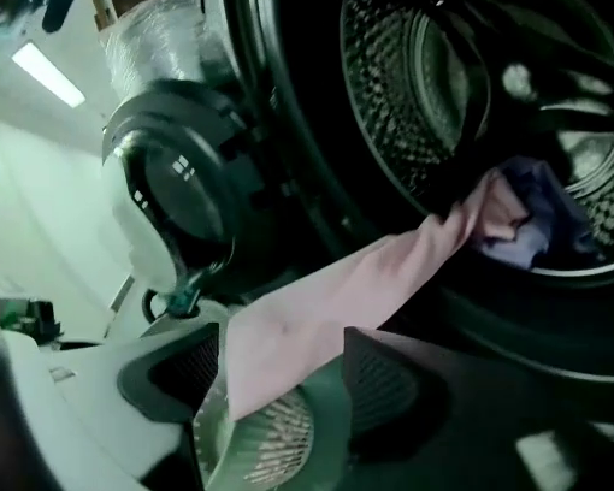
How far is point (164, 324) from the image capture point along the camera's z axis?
298mm

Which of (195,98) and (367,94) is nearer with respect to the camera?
(195,98)

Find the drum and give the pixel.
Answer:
(477, 55)

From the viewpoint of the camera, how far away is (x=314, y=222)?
0.912 feet

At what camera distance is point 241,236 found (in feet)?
0.919

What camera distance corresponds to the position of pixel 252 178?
0.221m

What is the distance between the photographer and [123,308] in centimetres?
113.0

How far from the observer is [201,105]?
0.548ft

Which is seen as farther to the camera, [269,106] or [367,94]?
[367,94]

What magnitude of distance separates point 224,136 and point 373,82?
335 mm

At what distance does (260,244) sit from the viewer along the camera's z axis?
11.58 inches

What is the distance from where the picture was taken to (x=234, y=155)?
0.205 metres

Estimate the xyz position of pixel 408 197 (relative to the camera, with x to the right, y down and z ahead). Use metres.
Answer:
(0.132, -0.060, 0.220)

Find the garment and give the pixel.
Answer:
(382, 272)

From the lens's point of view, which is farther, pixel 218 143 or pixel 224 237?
pixel 224 237

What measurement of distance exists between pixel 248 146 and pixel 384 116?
32.4cm

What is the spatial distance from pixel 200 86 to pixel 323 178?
20.7 centimetres

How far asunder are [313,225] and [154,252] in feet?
0.790

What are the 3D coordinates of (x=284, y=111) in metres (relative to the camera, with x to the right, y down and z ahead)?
(-0.021, -0.151, 0.175)
